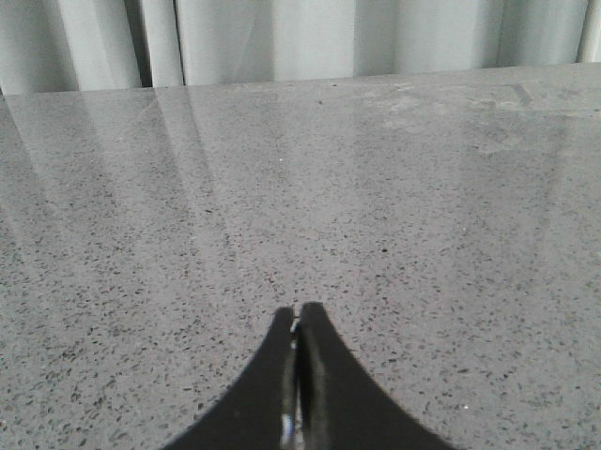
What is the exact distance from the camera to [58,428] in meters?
0.18

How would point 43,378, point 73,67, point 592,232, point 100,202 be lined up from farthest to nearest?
point 73,67, point 100,202, point 592,232, point 43,378

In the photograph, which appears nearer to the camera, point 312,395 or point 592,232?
point 312,395

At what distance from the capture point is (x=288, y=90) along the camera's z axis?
0.58m

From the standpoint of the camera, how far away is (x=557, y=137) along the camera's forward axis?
0.40m

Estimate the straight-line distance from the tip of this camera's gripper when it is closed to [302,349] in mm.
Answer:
26

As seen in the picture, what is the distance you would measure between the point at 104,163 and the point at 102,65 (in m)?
0.28

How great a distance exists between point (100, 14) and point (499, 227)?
1.791ft

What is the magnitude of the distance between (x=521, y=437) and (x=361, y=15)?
1.763 ft

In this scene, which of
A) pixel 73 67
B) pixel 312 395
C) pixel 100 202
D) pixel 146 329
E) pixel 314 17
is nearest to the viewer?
pixel 312 395

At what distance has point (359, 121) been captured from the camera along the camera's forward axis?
0.47 metres

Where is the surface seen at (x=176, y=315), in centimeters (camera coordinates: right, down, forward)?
(-6.0, 5.0, 23.0)

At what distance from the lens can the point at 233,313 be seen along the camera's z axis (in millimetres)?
229

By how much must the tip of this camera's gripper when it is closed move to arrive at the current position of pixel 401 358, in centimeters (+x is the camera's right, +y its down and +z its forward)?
(4.1, 3.0, 8.2)

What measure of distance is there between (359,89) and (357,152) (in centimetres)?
20.0

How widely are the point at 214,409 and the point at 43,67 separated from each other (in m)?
0.71

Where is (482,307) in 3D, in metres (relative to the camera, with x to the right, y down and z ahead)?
(0.088, 0.045, 0.222)

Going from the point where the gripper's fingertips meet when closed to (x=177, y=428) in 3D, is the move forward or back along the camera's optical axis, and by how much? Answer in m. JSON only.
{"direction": "forward", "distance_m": 0.059}

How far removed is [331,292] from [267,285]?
0.04 m

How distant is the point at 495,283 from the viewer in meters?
0.24

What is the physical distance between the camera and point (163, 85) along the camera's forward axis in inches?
24.95

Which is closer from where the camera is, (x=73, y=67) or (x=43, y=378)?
(x=43, y=378)

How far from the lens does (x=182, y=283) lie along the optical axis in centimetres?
25.2

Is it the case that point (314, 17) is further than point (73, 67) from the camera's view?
No

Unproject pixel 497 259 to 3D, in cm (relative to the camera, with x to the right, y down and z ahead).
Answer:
(11.0, 2.5, 25.5)

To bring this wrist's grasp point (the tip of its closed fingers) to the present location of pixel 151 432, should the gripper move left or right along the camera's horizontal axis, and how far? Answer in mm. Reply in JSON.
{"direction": "left", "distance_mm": 57}

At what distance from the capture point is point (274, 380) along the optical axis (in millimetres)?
79
